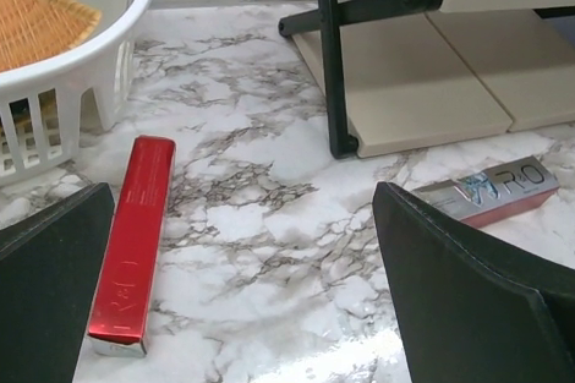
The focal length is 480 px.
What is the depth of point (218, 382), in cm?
38.2
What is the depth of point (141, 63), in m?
0.597
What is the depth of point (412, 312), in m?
0.114
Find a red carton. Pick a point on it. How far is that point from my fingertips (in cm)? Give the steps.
Where the fingertips would meet: pixel (238, 193), depth: about 14.9 cm
Red carton: pixel (118, 319), depth: about 35.4 cm
Ahead = object depth - fingertip depth = 35.4 - 14.9 = 20.5 cm
Right of the fingertips: about -9.8 cm
Down from the fingertips: about 12.0 cm
Straight-line distance = sqrt(ahead^2 + right^2 + down^2) = sqrt(20.5^2 + (-9.8)^2 + 12.0^2) = 25.7 cm
